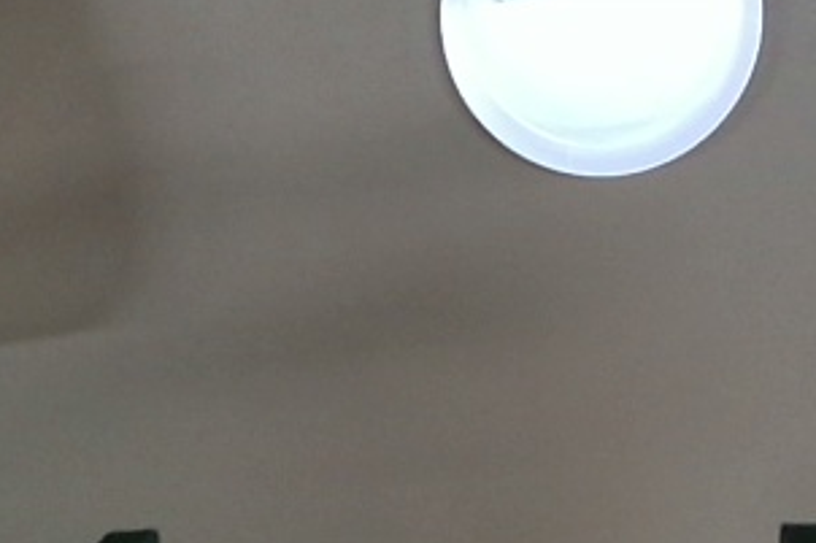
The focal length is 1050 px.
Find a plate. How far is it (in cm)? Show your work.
Position in the image: (617, 66)
Edge pixels: (441, 13), (760, 13)
Size in the image = 760 - 441 = 319 px
Actual size ≈ 18.3 cm
Distance = focal length * actual size / size in the image = 1050 * 18.3 / 319 = 60.2 cm
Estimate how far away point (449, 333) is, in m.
0.653
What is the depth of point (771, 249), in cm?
63.5
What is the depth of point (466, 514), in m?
0.674
